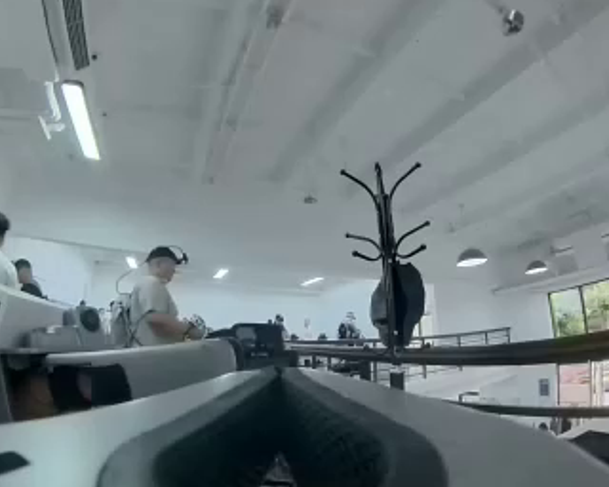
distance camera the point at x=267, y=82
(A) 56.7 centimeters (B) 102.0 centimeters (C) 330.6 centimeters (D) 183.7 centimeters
(C)
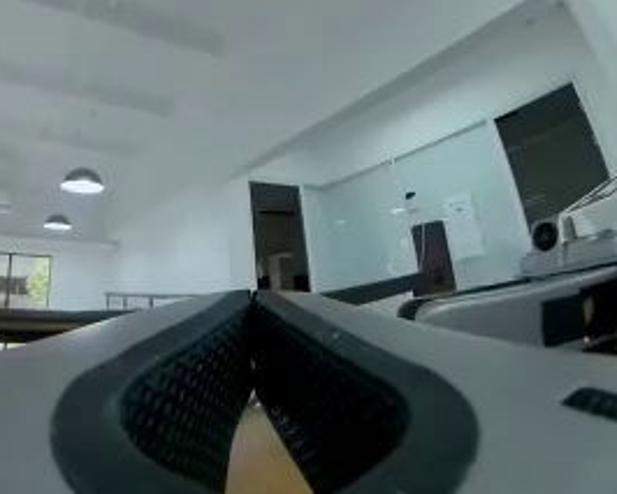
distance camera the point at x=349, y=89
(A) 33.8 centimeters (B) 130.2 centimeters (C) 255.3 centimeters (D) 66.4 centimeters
(C)
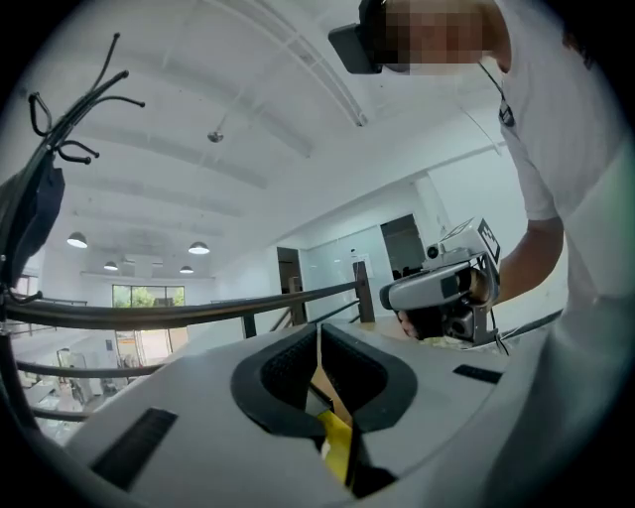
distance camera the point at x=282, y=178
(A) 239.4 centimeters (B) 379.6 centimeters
(B)
